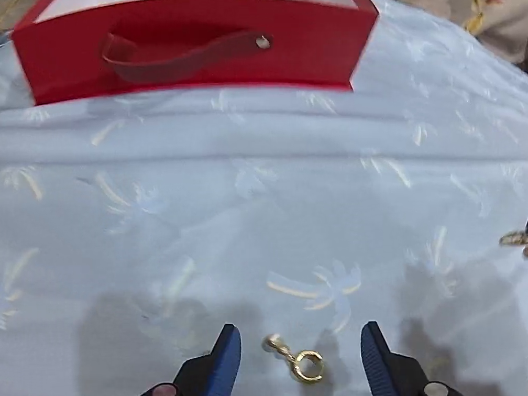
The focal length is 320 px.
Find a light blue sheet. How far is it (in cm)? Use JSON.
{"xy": [64, 252], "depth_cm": 14.8}
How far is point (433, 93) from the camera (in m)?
0.343
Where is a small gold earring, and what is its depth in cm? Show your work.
Position in the image: (274, 344)
Edge pixels: (264, 347), (323, 373)
Size in the image = √((323 - 264)² + (373 - 347)²) = 64 px
Real size ≈ 3.0 cm
Distance = focal length · real size / size in the image = 320 · 3.0 / 64 = 15.0 cm
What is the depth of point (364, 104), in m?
0.285
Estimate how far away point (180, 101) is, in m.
0.234
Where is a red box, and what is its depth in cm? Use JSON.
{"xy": [181, 13], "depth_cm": 18.8}
